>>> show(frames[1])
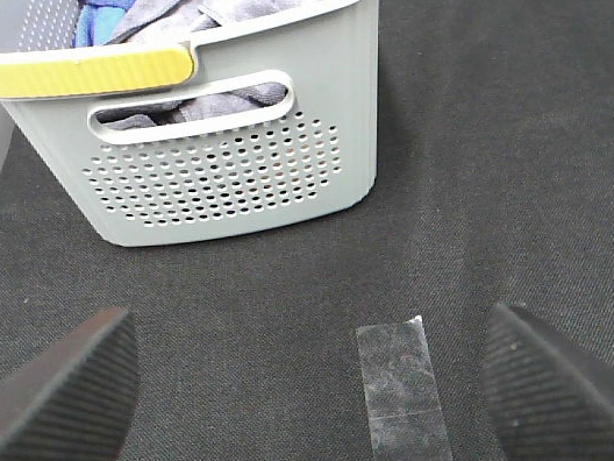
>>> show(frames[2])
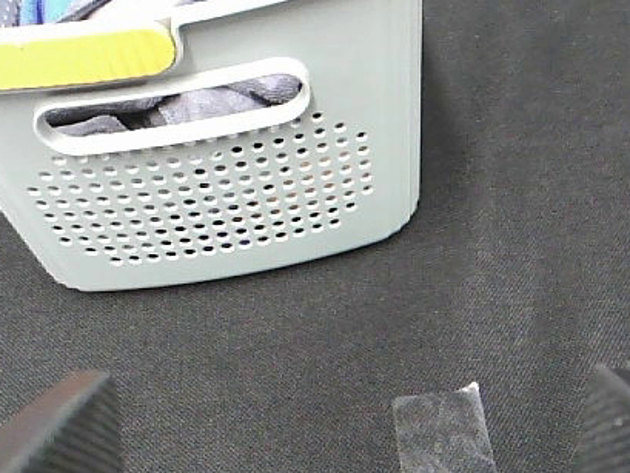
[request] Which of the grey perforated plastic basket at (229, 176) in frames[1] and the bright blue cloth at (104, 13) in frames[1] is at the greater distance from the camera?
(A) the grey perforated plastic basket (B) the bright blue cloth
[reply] (B)
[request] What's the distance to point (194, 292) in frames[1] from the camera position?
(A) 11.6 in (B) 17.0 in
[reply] (B)
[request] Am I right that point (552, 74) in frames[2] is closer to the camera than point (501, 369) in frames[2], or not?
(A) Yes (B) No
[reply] (B)
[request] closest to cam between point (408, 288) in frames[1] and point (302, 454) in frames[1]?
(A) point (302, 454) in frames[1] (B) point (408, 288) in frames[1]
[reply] (A)
